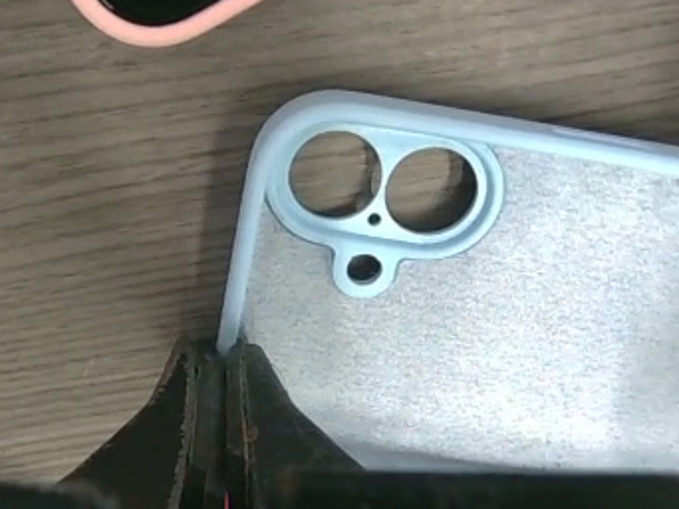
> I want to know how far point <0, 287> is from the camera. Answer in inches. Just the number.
5.4
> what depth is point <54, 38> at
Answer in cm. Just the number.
12.3
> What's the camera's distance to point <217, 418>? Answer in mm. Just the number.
102
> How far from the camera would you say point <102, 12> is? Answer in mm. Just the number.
112
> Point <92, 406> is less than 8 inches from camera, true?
yep
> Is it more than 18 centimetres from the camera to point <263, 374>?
nope
